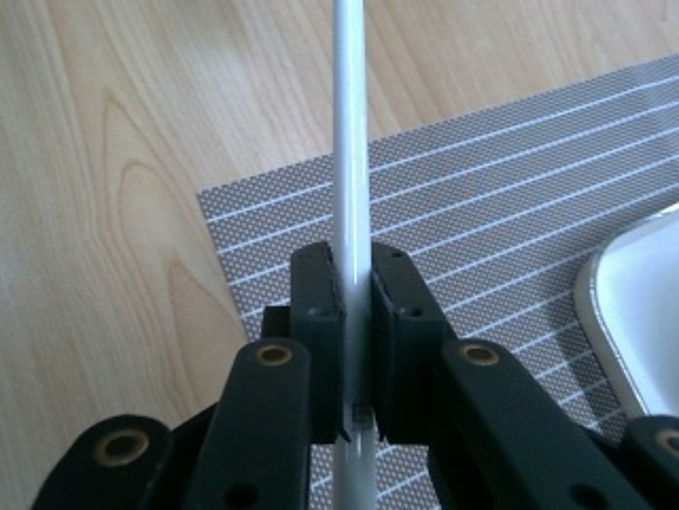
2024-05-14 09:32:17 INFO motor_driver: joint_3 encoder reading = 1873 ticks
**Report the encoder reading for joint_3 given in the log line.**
The encoder reading for joint_3 is 1873 ticks.

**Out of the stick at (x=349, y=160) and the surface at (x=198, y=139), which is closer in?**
the stick at (x=349, y=160)

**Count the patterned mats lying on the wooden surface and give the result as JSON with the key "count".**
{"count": 1}

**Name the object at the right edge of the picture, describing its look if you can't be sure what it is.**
A white object with a rounded corner

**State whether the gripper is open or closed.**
Closed on a thin rod

